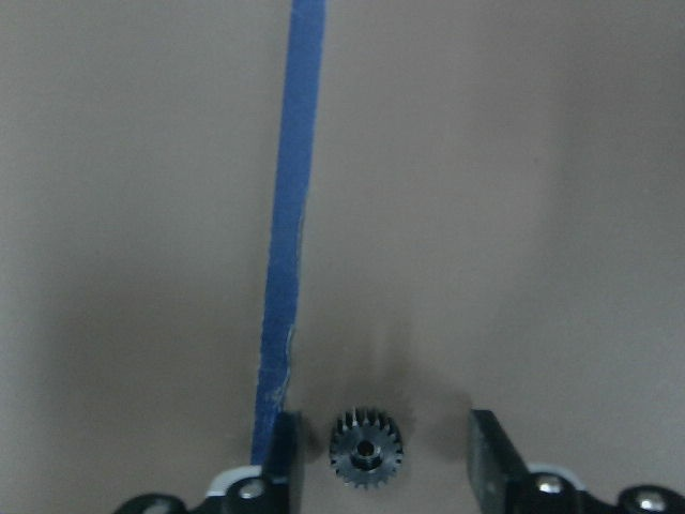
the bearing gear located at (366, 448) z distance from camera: 152 mm
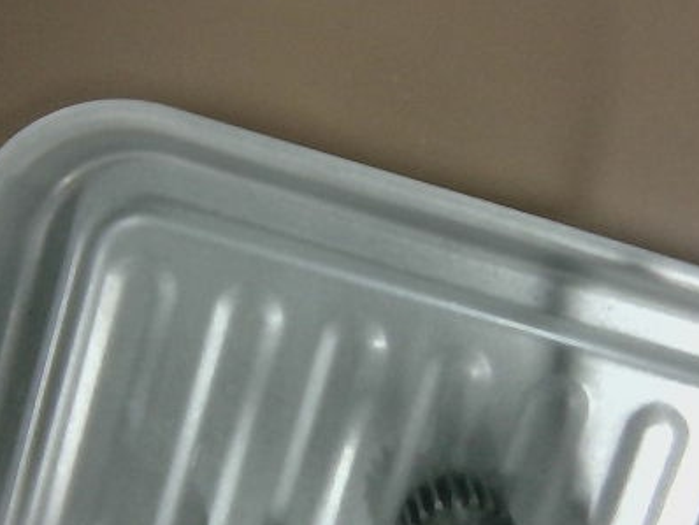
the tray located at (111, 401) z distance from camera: 151 mm
